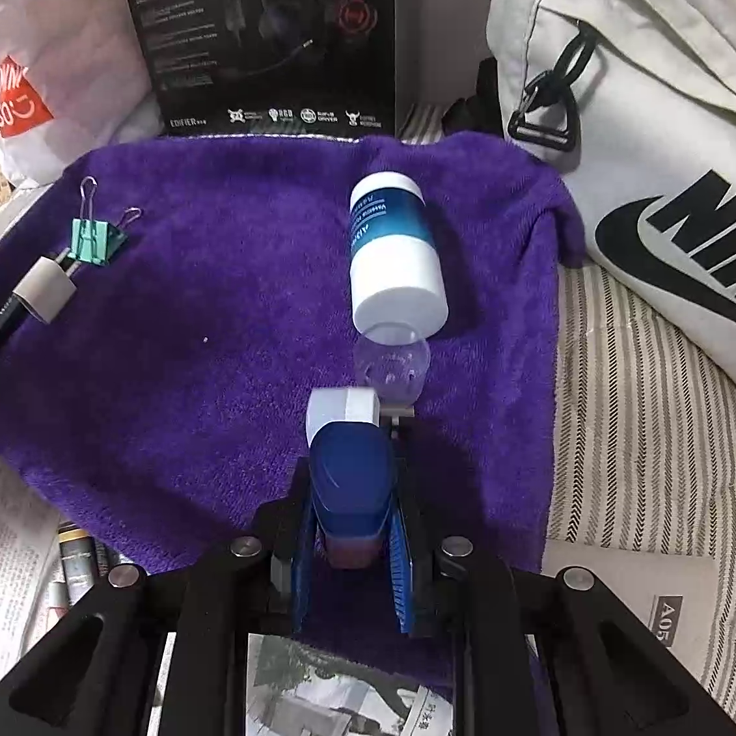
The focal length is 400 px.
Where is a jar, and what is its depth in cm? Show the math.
Pixel: (394, 257)
Edges: (349, 266), (437, 251)
Size in the image = sqrt((437 - 349)^2 + (266 - 251)^2) = 89 px
True size ≈ 3.4 cm
Distance = focal length * true size / size in the image = 400 * 3.4 / 89 = 15.3 cm
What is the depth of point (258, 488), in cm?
13.5
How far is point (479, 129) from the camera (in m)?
0.246
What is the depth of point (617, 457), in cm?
13.7
